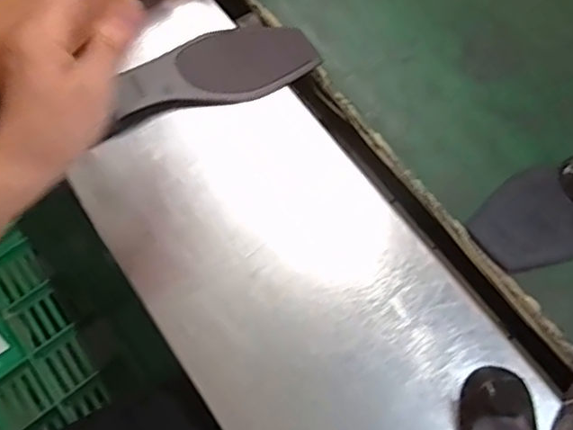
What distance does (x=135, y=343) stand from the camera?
2.234 ft

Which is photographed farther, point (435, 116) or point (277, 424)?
point (435, 116)

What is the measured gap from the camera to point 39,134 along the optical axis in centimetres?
36.6

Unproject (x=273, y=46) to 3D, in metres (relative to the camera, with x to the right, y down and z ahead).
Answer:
(-0.011, -0.160, 0.545)

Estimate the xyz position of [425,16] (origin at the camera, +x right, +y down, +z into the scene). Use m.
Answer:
(0.145, -0.206, 0.574)

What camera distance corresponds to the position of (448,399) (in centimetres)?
40.9

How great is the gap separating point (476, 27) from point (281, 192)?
27.3 centimetres

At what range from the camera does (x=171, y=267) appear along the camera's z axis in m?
0.481

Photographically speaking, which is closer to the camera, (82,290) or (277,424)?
(277,424)

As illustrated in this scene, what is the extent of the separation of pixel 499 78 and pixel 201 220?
12.27 inches

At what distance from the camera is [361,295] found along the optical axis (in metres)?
0.442

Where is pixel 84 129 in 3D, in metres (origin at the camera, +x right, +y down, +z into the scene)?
(-0.122, -0.054, 0.378)

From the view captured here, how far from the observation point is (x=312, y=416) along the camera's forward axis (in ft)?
1.368

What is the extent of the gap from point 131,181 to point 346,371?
0.235 metres

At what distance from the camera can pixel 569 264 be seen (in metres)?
0.453

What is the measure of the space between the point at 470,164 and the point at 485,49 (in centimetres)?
13.5

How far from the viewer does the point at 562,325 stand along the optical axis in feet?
1.435

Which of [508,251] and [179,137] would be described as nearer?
[508,251]

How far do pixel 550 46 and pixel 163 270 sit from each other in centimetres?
42.3

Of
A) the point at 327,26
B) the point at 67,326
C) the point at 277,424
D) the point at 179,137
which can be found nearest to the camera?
the point at 277,424

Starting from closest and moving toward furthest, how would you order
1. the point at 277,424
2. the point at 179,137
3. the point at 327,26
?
1. the point at 277,424
2. the point at 179,137
3. the point at 327,26

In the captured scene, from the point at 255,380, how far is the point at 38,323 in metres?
0.359

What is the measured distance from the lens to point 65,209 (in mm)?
730
